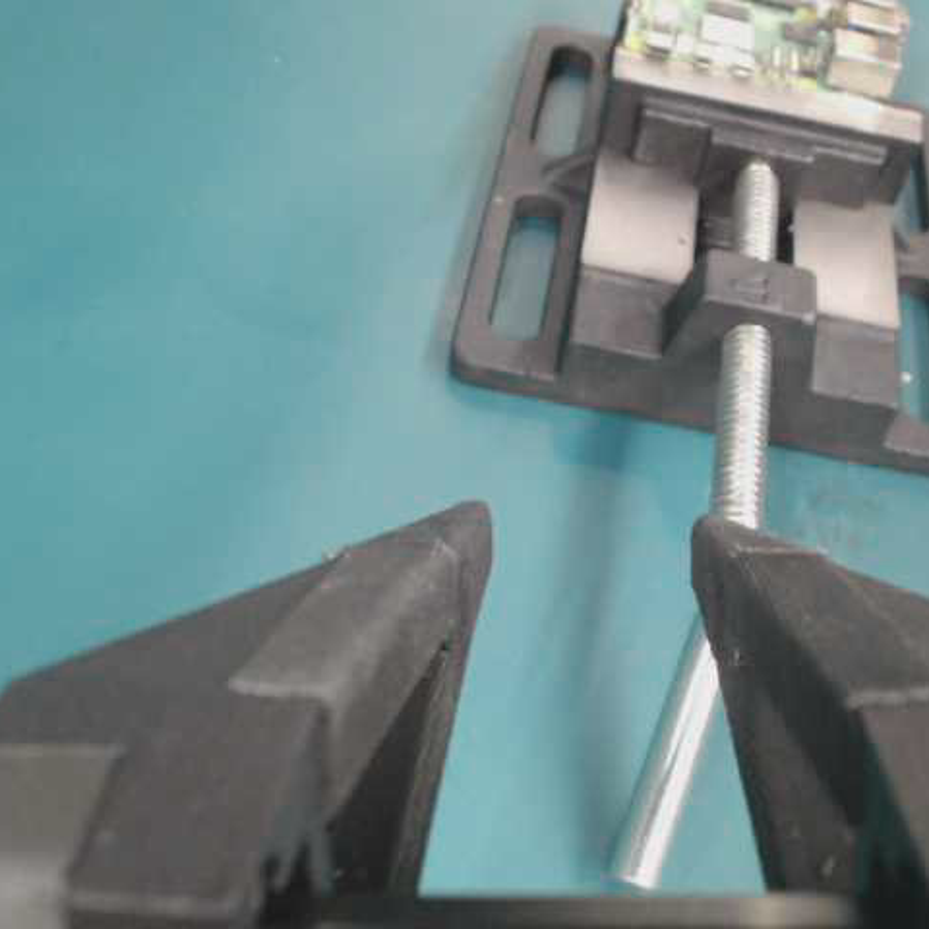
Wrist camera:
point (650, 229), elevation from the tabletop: 1in
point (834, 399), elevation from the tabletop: 1in
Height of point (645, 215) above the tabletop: 1in
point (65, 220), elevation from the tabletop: 0in
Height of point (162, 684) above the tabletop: 9in
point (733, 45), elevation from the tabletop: 2in
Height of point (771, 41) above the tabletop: 2in
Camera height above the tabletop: 11in
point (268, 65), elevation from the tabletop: 0in
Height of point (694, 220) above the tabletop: 1in
